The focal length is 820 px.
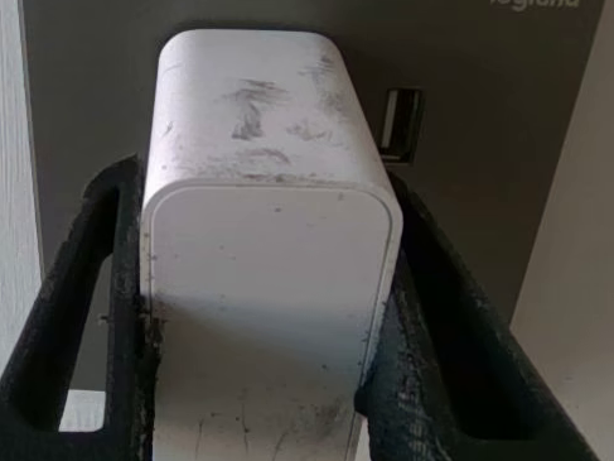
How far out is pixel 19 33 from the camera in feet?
0.447

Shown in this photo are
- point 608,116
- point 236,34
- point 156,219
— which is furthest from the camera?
point 608,116

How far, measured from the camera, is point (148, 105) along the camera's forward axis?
13.3cm

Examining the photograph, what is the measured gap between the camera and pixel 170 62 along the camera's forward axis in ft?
0.395

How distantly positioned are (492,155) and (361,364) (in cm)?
5.4

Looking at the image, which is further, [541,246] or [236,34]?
[541,246]

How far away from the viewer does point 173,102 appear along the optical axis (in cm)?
10.7

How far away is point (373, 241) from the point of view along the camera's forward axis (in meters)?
0.096

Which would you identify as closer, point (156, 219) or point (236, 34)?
point (156, 219)

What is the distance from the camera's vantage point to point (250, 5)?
0.129m

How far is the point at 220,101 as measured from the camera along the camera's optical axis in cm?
10.6

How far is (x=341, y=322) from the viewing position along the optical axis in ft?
0.334

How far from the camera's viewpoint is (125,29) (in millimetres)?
128

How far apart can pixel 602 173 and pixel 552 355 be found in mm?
43

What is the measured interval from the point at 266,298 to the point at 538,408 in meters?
0.031

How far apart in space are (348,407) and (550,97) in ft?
0.208

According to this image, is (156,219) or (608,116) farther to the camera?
(608,116)

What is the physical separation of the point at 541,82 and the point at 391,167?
1.06 inches

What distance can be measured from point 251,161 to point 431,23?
0.174ft

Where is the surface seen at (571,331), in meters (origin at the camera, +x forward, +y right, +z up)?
(0.182, 0.053, -0.021)

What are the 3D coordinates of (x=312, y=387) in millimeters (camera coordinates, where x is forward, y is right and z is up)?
(107, 0, -20)

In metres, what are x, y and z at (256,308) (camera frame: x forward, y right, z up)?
(0.099, -0.007, -0.009)

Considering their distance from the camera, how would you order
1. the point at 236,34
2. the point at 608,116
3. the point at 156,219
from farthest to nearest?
the point at 608,116, the point at 236,34, the point at 156,219
